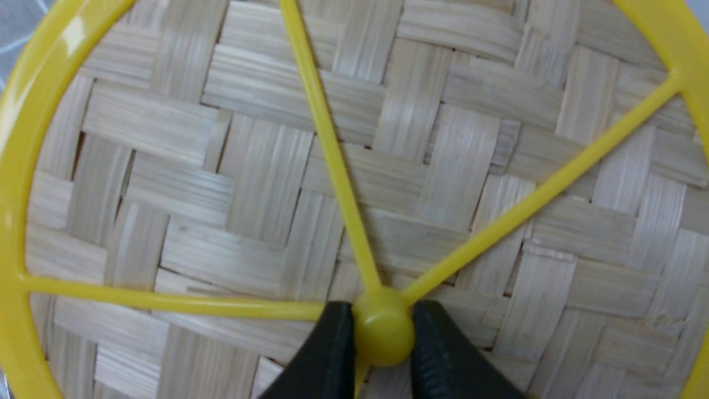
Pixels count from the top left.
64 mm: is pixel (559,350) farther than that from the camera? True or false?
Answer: true
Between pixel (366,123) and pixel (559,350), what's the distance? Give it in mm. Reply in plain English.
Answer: The Euclidean distance from pixel (366,123) to pixel (559,350) measures 69 mm.
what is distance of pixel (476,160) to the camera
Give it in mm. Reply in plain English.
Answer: Pixel (476,160) is at a depth of 111 mm.
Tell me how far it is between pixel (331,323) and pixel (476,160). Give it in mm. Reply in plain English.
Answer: In the real scene, pixel (331,323) and pixel (476,160) are separated by 47 mm, point to point.
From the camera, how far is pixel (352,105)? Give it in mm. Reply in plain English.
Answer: Along the camera's viewing axis, pixel (352,105) is 111 mm out.
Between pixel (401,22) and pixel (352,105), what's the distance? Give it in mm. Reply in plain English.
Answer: Measured point to point, pixel (401,22) and pixel (352,105) are 20 mm apart.
